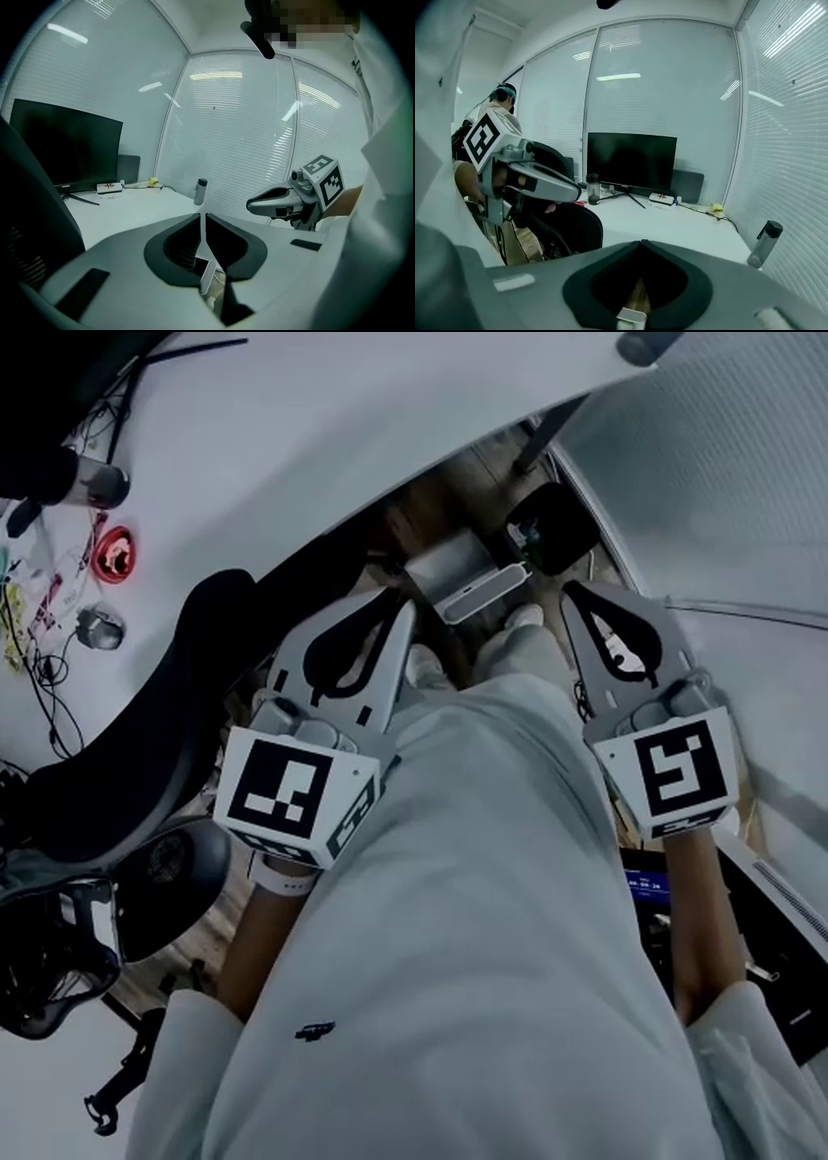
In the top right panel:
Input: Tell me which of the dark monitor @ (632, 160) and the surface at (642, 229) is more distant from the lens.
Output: The dark monitor @ (632, 160), by depth.
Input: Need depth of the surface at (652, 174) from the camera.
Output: Roughly 75.8 centimetres from the viewpoint.
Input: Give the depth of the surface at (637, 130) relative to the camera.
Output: Around 93.2 centimetres.
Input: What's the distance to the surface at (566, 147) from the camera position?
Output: Around 115.1 centimetres.
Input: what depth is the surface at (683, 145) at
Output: Estimated at 81.8 centimetres.
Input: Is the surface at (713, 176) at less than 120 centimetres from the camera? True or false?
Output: True
